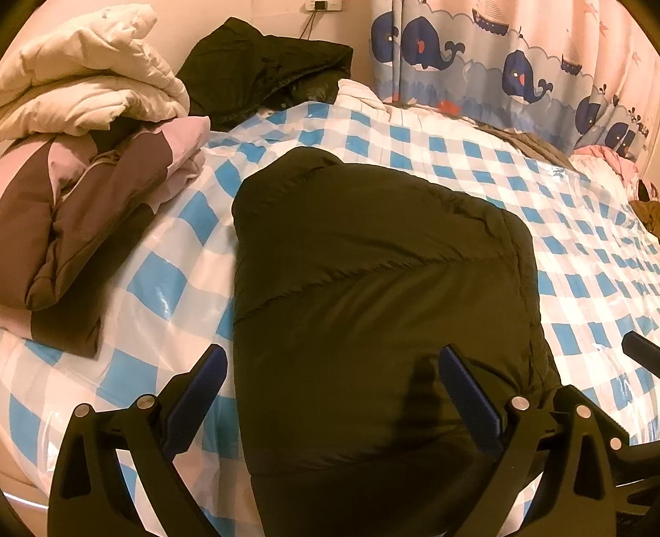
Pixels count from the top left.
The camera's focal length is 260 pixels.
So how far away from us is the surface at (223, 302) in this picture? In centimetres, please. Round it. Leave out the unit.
28
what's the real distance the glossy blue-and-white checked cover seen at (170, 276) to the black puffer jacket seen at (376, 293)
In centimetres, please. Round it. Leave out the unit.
24
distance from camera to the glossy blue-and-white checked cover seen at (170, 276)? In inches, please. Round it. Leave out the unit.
11
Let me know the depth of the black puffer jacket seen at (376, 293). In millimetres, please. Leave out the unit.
173
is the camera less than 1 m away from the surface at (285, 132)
Yes
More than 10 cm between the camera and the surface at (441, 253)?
Yes
